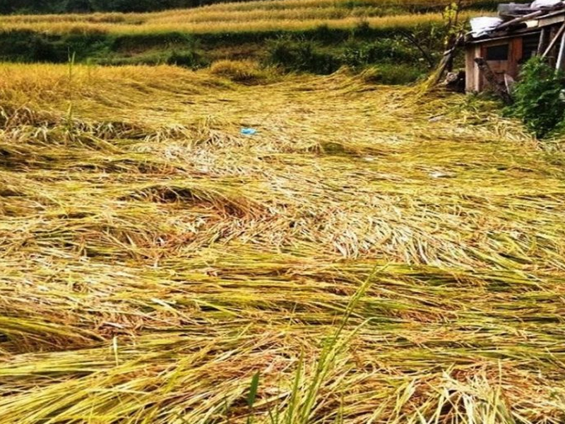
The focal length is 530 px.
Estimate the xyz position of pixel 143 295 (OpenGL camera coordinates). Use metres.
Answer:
(-0.46, -0.28, -1.80)

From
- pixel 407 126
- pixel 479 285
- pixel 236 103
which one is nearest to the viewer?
pixel 479 285

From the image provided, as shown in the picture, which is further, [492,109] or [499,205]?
[492,109]

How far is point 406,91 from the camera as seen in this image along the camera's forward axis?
798 centimetres

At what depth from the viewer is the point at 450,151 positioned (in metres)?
4.24

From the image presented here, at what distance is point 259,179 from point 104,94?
3737 millimetres

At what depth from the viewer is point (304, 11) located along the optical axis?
24025mm

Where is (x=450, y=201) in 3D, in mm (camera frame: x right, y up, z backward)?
(918, 60, -2886)

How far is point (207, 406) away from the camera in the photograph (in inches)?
48.9

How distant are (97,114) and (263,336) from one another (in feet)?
14.2

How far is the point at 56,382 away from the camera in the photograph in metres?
1.37

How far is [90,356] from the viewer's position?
1.46 meters

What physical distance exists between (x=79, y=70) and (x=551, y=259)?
7.67 metres

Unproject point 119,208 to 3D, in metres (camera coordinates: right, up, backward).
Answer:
(-0.83, 0.02, -2.75)

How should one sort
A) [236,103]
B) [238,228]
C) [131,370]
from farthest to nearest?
[236,103] → [238,228] → [131,370]

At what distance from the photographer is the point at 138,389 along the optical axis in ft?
4.27

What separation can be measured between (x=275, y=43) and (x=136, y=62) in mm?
5337

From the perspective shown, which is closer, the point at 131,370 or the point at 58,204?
the point at 131,370

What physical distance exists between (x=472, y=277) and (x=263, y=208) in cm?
121

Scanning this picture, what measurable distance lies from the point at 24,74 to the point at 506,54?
21.0 ft

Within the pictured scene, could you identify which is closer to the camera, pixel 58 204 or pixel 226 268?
pixel 226 268

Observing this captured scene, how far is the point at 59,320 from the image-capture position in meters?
1.59

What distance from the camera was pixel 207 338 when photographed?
5.15 ft
